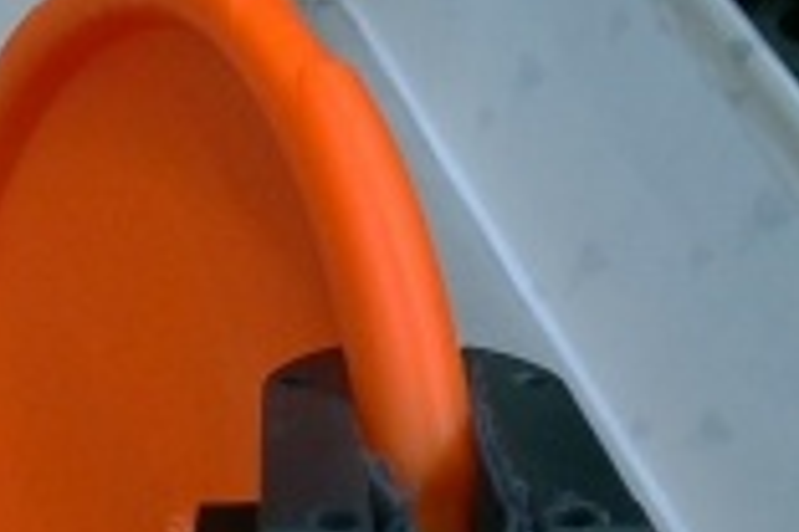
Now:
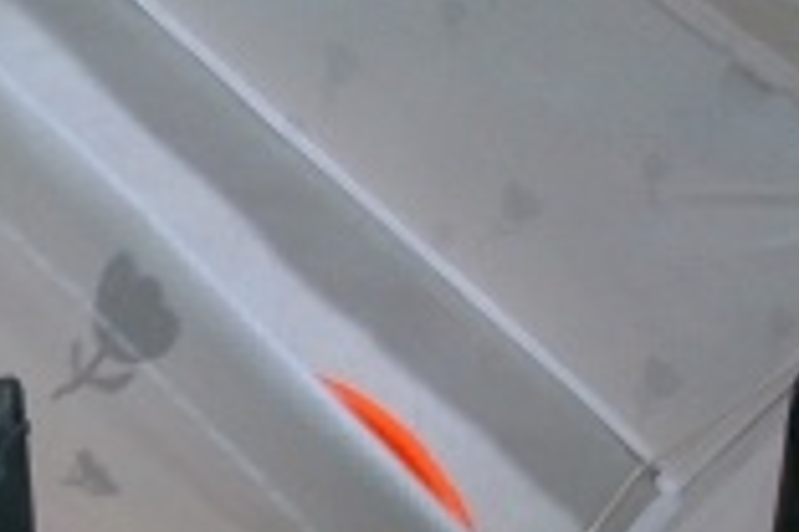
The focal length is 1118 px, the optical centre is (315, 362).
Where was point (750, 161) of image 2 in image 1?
out of view
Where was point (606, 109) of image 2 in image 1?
out of view
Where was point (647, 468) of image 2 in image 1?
out of view
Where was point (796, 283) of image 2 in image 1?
out of view
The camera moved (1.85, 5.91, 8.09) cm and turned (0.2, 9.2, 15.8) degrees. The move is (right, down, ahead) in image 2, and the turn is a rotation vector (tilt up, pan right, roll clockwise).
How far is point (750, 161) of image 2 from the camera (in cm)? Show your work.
In image 1: out of view, so can't triangulate
Estimated depth ≈ 39.6 cm
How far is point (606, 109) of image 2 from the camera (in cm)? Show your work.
In image 1: out of view, so can't triangulate
Estimated depth ≈ 42.3 cm
